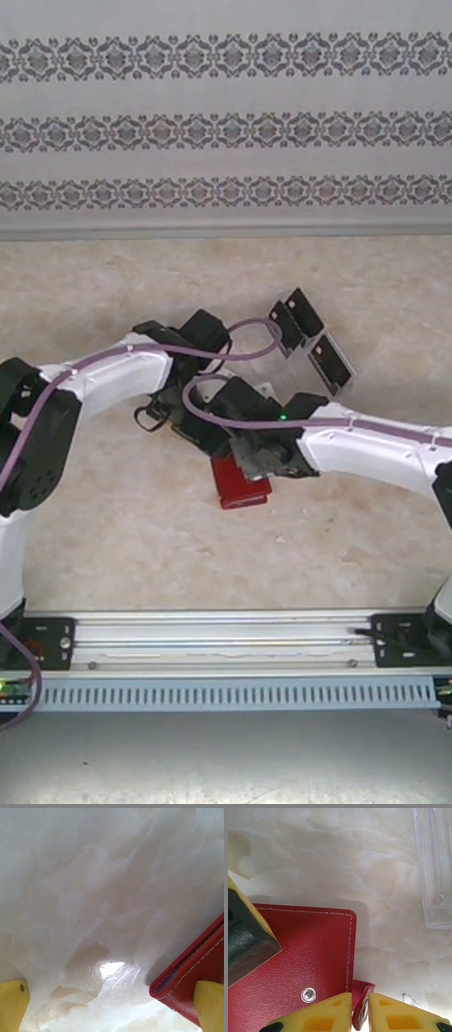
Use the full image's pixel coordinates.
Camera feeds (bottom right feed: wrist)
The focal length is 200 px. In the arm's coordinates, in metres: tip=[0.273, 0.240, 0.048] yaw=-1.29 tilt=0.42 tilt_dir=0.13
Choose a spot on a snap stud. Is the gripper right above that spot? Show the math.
Snap stud: pixel (308, 994)
Where the gripper would land: (356, 978)
Gap right in the picture ≈ -0.028 m
Gap up in the picture ≈ -0.003 m
Picture right, in the arm's axes = (cos(yaw), sin(yaw)) = (cos(-1.29), sin(-1.29)) = (0.277, -0.961)
Picture up, in the arm's axes = (-sin(yaw), cos(yaw)) = (0.961, 0.277)
Move = gap right × picture right + gap up × picture up = -0.028 × (0.277, -0.961) + (-0.003) × (0.961, 0.277) = (-0.011, 0.026) m
Goal = tip + move = (0.273, 0.240) + (-0.011, 0.026) = (0.262, 0.266) m
Length of the move = √((-0.011)² + 0.026²) = 0.028 m
Lined up (within 0.02 m)? 0.028 ≥ 0.02, so no
